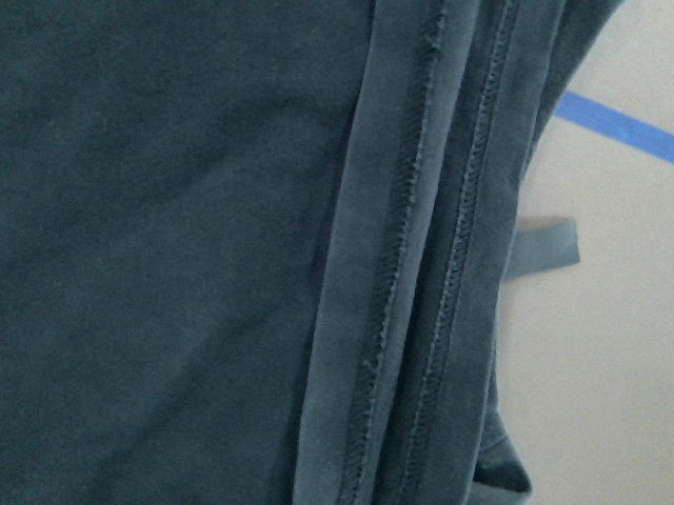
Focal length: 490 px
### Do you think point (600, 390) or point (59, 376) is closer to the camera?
Point (59, 376).

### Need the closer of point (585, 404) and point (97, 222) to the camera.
Point (97, 222).

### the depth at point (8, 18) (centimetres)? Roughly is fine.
13 cm.

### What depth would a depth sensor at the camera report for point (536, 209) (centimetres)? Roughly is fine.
17 cm.

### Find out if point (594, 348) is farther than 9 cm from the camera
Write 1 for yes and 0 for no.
1

